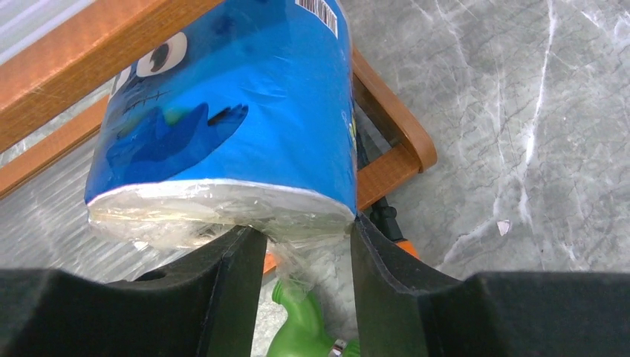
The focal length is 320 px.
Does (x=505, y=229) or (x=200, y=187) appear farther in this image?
(x=505, y=229)

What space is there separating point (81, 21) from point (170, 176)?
45mm

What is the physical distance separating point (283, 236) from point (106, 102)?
20.6 centimetres

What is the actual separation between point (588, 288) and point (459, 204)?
181mm

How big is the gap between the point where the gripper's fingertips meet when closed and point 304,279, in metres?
0.068

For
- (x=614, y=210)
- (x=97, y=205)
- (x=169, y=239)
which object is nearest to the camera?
(x=97, y=205)

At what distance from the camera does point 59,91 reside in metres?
0.080

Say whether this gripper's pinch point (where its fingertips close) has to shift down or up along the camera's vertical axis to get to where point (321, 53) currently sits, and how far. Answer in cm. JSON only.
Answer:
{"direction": "up", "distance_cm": 6.9}

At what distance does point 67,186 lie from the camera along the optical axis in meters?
0.259

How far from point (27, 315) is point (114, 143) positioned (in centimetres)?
8.9

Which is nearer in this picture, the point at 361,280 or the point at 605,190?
the point at 361,280

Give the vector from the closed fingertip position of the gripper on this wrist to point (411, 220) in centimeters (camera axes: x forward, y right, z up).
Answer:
(5.7, 6.3, -0.9)

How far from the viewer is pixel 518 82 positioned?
217 millimetres

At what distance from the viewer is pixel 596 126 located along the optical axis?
20.0 centimetres

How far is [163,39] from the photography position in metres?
0.083

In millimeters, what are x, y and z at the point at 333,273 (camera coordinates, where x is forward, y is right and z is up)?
(206, 8, -61)

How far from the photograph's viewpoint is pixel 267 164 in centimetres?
10.2

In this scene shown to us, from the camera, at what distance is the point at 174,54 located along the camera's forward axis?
0.377 ft

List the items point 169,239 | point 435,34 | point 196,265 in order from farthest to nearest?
point 435,34 → point 169,239 → point 196,265

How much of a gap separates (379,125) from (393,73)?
0.163ft

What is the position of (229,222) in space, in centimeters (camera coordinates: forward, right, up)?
(11.9, -3.3, -1.7)

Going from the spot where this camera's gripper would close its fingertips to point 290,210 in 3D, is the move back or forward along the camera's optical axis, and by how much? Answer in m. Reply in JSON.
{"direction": "back", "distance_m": 0.035}

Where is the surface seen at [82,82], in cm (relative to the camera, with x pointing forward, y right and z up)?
(8.1, -6.0, 2.4)

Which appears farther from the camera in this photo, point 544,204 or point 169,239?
point 544,204

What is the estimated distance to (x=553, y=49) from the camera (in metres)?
0.218

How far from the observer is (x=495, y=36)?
22.9cm

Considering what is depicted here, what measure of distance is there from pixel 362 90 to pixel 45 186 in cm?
26.7
